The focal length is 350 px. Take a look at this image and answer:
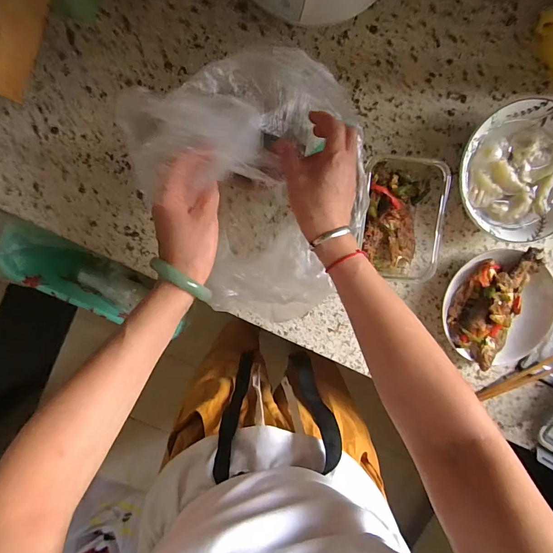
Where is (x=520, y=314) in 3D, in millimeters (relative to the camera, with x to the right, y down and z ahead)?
(350, 54, 507)

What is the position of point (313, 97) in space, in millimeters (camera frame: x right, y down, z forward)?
(41, -198, 390)

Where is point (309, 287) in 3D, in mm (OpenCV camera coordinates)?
(39, 14, 421)

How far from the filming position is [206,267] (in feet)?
1.082

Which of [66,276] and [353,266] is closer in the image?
[353,266]

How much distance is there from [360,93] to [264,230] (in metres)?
0.221

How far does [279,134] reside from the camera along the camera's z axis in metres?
0.385

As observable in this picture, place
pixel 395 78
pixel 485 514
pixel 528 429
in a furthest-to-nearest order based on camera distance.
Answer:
pixel 528 429 > pixel 395 78 > pixel 485 514

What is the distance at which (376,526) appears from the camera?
1.106ft

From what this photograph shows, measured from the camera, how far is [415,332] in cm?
30.6

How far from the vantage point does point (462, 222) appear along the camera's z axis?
19.77 inches

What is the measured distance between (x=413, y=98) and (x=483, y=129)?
3.89 inches

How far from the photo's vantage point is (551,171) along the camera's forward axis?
0.458 m

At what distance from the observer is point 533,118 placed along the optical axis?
44.7cm

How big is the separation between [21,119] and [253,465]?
1.695 ft

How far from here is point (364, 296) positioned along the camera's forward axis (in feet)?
1.078

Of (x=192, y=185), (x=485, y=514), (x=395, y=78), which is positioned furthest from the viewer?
(x=395, y=78)

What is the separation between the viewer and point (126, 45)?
0.443 meters

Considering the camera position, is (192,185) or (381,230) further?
(381,230)

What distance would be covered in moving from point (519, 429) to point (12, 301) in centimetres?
156.2

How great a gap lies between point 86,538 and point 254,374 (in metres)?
1.080

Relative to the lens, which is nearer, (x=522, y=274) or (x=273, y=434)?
(x=273, y=434)

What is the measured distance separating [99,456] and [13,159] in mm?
391
